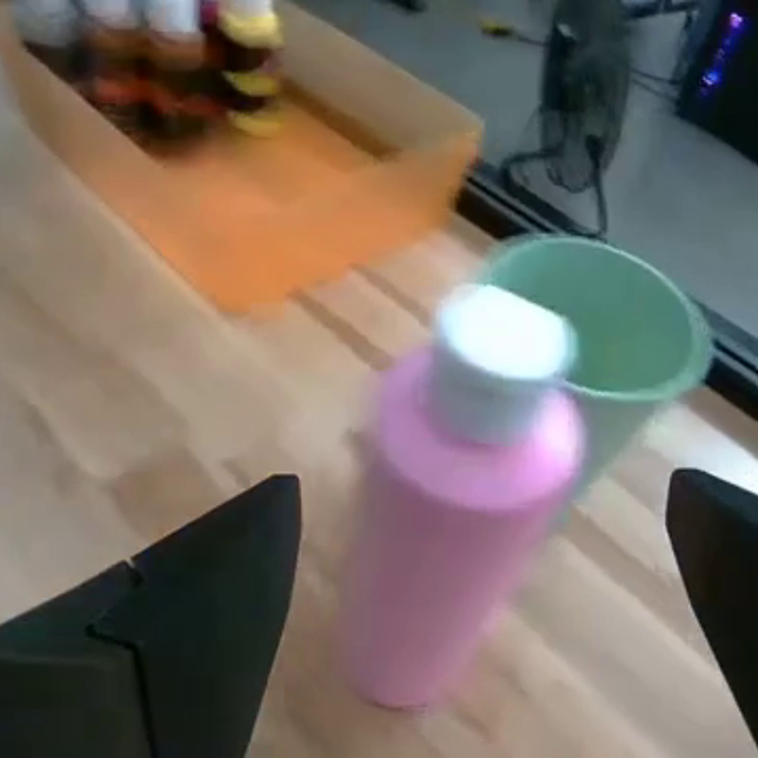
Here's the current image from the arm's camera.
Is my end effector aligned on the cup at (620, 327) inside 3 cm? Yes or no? no
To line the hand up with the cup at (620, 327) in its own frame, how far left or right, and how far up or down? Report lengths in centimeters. right by 6.3 cm; down by 2.0 cm
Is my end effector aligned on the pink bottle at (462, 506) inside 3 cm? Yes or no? yes
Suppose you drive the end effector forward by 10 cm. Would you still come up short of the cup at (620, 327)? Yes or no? yes
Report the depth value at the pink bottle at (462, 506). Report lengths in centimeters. 14.2 cm
